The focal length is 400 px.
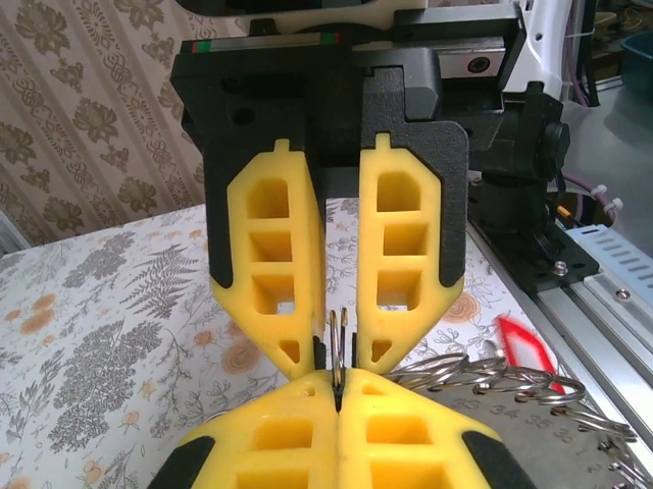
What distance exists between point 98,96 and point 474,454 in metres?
0.706

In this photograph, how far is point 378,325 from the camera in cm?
9.5

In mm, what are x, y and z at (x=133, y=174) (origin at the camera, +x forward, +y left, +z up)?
(675, 337, 121)

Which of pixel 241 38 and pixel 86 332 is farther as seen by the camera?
pixel 86 332

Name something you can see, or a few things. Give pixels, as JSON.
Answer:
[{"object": "keyring", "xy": [341, 328]}]

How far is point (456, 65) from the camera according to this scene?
0.111 metres

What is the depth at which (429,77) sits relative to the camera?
0.317ft

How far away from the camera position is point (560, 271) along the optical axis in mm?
353

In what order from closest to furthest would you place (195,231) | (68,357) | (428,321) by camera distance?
(428,321)
(68,357)
(195,231)

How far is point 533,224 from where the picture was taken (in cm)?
39.7

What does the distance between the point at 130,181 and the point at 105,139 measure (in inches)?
3.12

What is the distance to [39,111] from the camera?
1.977ft

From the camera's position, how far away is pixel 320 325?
105 millimetres

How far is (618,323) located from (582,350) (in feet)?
0.138

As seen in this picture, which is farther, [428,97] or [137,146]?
[137,146]

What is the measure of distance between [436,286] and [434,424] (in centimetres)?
3.5

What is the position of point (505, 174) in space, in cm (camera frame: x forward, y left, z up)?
(36.9, -16.4, 6.6)

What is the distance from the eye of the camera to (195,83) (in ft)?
0.342
